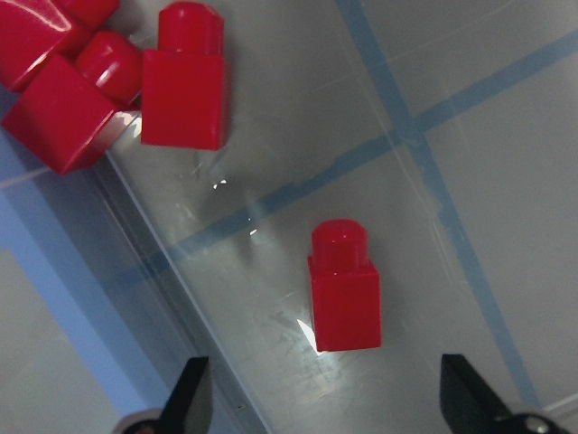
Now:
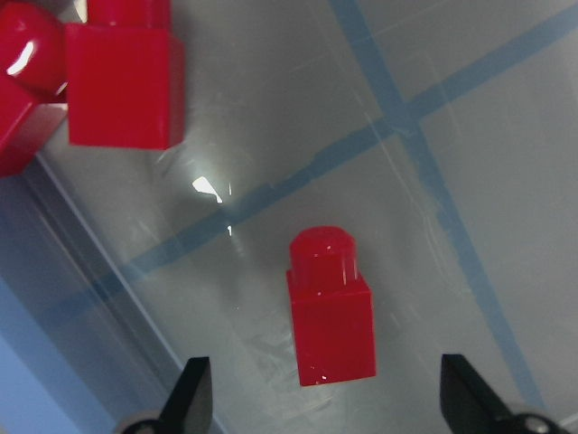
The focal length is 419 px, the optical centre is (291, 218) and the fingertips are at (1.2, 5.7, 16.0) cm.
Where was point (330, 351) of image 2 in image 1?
[343, 322]
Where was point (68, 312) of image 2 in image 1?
[125, 283]
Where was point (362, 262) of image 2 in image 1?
[372, 251]
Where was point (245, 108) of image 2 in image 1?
[277, 118]
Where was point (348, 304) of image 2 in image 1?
[359, 283]
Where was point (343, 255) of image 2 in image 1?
[356, 243]
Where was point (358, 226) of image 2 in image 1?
[370, 220]
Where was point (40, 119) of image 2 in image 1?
[113, 123]
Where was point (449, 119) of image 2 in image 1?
[451, 132]
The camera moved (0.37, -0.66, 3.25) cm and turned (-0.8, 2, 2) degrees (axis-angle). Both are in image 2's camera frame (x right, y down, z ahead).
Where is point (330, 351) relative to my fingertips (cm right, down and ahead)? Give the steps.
Same point in image 1: (343, 322)
Lens distortion: small
Corrected for the turn = (343, 322) rotated by (0.8, -2, -2) degrees = (332, 314)
Parallax in y = 314 − 351 = -37 px
Pixels from centre = 314 − 218 = 96 px
Depth = (focal length × move down − pixels from centre × move ahead) / parallax = (419 × (-0.66) − 96 × 3.25) / (-37) = (-276.54 − 312) / (-37) = -588.54 / (-37) = 15.9 cm
Right of the camera = (x − centre x) × depth / focal length = (330 − 291) × 15.9 / 419 = 1.5 cm
Down from the camera = (y − centre y) × depth / focal length = (351 − 218) × 15.9 / 419 = 5.0 cm
From the fingertips = (right, down, depth) − fingertips = (1.5, 5.0, 15.9) − (1.2, 5.7, 16.0) = (0.3, -0.7, -0.1) cm
Is that point where the fingertips would close? yes
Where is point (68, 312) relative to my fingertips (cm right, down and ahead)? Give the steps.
Same point in image 1: (125, 283)
Lens distortion: small
Corrected for the turn = (125, 283) rotated by (0.8, -2, -2) degrees = (111, 284)
Parallax in x = 111 − 68 = 43 px
Pixels from centre = 111 − 291 = -180 px
Depth = (focal length × move right − pixels from centre × move ahead) / parallax = (419 × 0.37 − (-180) × 3.25) / 43 = (155.03 − (-585)) / 43 = 740.03 / 43 = 17.2 cm
Right of the camera = (x − centre x) × depth / focal length = (68 − 291) × 17.2 / 419 = -9.2 cm
Down from the camera = (y − centre y) × depth / focal length = (312 − 218) × 17.2 / 419 = 3.9 cm
From the fingertips = (right, down, depth) − fingertips = (-9.2, 3.9, 17.2) − (1.2, 5.7, 16.0) = (-10.4, -1.8, 1.2) cm
Is that point where the fingertips would close? no
